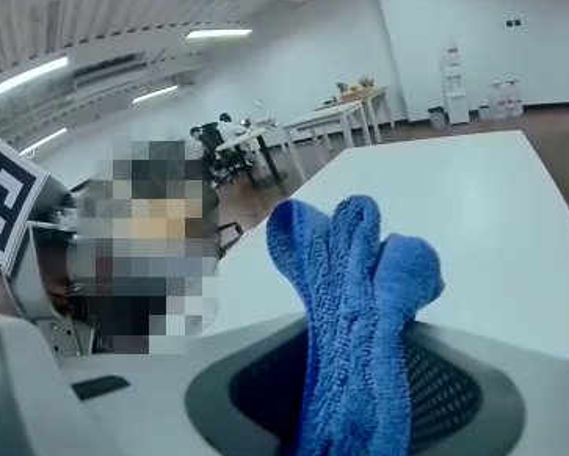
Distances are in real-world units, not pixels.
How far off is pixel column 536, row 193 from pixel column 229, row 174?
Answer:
About 4.83 meters
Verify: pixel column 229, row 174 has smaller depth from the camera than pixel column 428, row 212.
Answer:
No
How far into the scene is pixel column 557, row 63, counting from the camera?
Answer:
About 1.23 meters
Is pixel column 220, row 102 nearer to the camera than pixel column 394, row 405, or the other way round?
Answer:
Pixel column 394, row 405
